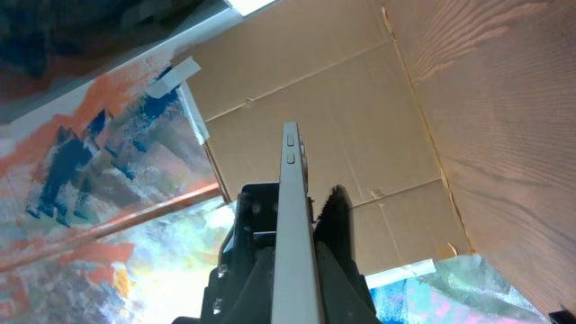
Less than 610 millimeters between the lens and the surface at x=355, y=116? no
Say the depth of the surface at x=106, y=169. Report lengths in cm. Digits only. 98.1
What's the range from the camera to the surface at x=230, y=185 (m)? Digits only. 0.884
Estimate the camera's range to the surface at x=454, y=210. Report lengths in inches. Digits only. 29.9
